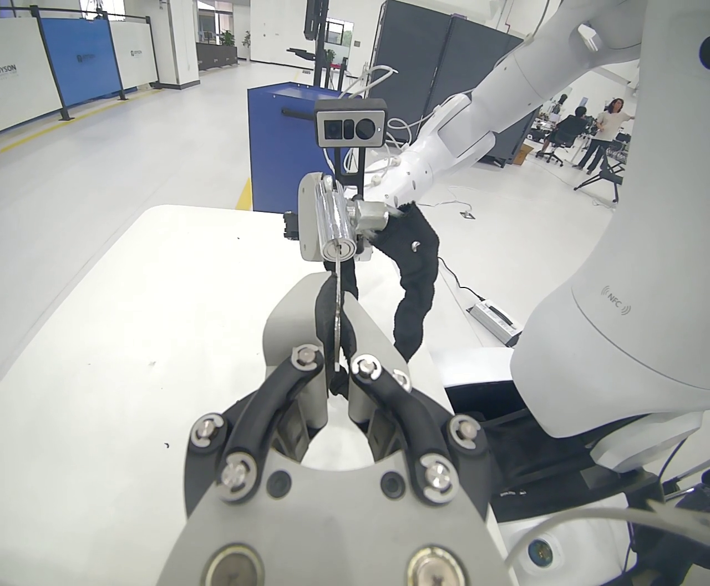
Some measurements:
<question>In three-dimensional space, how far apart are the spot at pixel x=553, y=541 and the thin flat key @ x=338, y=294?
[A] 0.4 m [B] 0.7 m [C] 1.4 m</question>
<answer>B</answer>
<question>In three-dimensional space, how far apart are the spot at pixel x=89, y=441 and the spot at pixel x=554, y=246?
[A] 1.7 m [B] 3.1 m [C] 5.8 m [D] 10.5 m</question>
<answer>B</answer>
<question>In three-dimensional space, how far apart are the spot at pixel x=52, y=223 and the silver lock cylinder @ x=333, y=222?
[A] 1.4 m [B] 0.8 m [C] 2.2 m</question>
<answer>C</answer>
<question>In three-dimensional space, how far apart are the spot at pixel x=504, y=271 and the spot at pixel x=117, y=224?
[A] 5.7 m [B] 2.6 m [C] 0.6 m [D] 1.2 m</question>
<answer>B</answer>
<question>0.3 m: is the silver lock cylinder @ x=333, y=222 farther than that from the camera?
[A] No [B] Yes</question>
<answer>A</answer>
